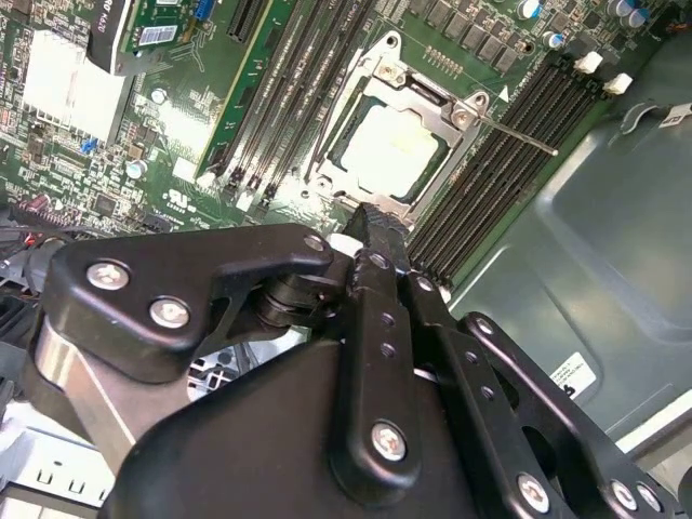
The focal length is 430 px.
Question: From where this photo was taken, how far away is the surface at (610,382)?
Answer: 162 millimetres

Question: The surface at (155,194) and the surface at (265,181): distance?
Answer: 68 millimetres

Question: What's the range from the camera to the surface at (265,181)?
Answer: 247 millimetres

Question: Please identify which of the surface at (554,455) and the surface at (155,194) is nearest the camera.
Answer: the surface at (554,455)

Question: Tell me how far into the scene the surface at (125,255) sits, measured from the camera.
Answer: 75 millimetres

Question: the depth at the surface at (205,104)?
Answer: 228 millimetres

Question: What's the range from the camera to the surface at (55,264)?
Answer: 66 millimetres

